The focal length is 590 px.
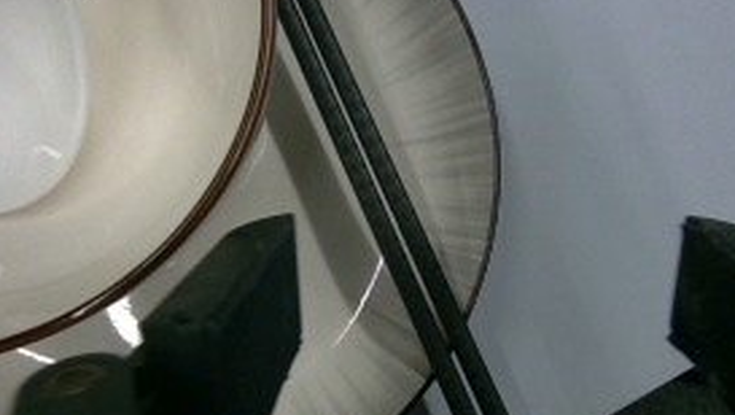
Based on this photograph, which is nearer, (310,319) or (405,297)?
(405,297)

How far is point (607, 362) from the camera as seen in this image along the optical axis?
189mm

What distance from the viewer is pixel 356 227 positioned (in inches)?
6.77

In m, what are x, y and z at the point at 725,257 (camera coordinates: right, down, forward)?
(0.052, 0.007, 0.080)

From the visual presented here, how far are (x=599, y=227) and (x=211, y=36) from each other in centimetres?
13.2

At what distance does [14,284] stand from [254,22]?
0.269 ft

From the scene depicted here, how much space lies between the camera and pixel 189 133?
0.150 meters

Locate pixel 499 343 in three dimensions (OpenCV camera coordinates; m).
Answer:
(0.043, 0.044, 0.185)

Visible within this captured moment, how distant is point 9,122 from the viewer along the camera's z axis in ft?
0.465

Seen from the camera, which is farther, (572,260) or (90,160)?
(572,260)

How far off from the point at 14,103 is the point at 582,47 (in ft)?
0.530

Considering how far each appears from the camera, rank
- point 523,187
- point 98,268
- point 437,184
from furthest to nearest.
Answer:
point 523,187 → point 437,184 → point 98,268

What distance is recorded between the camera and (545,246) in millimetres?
187

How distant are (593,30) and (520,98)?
36mm

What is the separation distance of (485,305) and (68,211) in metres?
0.119

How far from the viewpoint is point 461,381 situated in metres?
0.148

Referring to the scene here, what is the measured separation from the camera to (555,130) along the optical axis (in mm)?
188

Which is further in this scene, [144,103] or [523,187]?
[523,187]

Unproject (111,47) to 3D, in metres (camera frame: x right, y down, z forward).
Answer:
(-0.061, -0.039, 0.150)

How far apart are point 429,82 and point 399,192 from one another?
0.114 feet

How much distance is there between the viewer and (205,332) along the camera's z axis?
6.8 centimetres

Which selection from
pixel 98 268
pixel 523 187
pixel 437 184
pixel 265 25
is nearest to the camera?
pixel 265 25

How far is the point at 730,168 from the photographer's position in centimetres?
19.6
